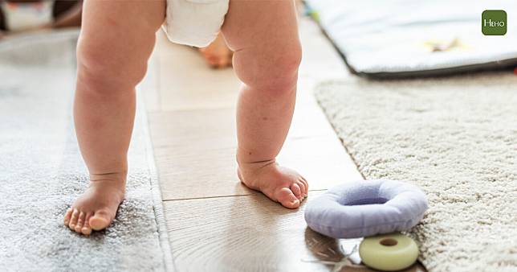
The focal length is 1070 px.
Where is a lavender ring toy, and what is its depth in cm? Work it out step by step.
Position in the image: (366, 208)
Endpoints: (305, 216), (425, 202)
Span in the image = sqrt((425 - 305)^2 + (216 - 202)^2) = 121 px
Physical span: about 14.8 cm
Distance = focal length * physical span / span in the image = 1070 * 14.8 / 121 = 130.9 cm
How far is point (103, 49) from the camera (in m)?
1.30
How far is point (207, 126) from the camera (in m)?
1.73
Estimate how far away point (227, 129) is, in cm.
170.6
